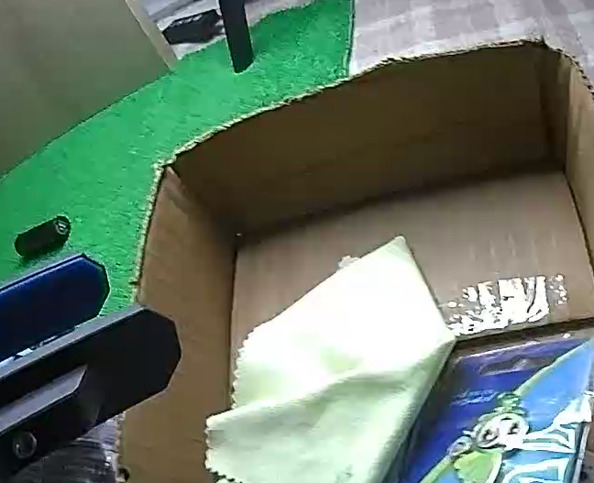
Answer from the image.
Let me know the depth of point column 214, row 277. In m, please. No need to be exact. The camera is 0.25 m from point column 214, row 277.
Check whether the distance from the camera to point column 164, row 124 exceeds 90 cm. no
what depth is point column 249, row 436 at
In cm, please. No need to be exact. That's 18 cm.
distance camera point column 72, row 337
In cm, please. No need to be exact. 10 cm from the camera.
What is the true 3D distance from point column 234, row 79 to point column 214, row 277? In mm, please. About 175 mm, straight-line.
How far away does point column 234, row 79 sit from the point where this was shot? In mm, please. 374 mm, roughly.
